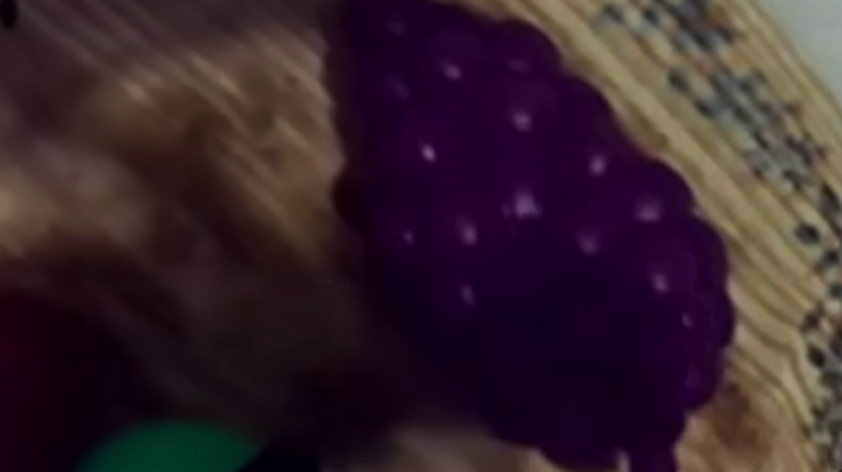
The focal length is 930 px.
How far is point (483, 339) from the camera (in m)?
0.185
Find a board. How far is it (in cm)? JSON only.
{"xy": [70, 82], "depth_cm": 19.2}
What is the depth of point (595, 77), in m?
0.222
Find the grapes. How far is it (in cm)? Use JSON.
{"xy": [535, 251], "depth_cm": 18.3}
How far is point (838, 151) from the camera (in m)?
0.237
